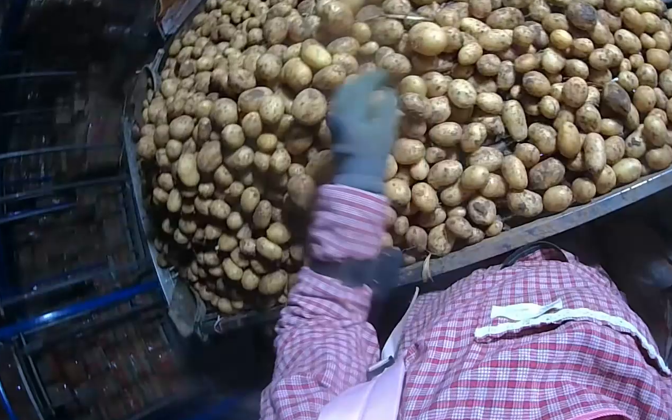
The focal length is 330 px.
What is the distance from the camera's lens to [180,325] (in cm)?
105.1

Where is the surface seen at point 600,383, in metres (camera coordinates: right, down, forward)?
(0.179, 0.115, 0.141)

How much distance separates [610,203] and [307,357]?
0.514 metres

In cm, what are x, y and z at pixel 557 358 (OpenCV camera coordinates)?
(14.4, 9.5, 15.9)

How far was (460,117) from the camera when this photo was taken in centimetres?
51.6

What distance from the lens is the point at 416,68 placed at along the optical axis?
0.509 metres

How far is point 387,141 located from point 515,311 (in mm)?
258

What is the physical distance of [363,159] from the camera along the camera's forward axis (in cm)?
40.0

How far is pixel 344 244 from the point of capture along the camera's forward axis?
381 mm

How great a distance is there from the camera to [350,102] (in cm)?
40.0

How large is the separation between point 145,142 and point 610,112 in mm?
911

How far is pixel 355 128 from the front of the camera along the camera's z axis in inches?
15.57

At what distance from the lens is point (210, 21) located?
31.06 inches

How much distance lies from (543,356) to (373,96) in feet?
1.119

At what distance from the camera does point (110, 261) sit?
4.004m

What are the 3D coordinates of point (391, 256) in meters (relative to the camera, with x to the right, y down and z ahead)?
(0.071, 0.061, 0.415)

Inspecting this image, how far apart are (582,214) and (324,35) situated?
549 mm
